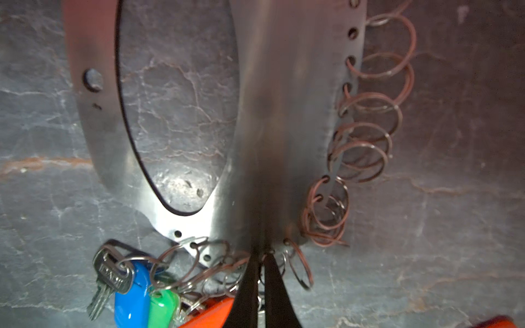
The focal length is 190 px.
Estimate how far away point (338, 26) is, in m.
0.07
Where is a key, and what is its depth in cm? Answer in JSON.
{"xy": [113, 277], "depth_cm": 10.2}
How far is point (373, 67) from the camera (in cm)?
7.9
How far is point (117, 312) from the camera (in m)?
0.10
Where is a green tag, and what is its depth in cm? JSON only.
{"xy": [165, 305], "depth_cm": 10.3}
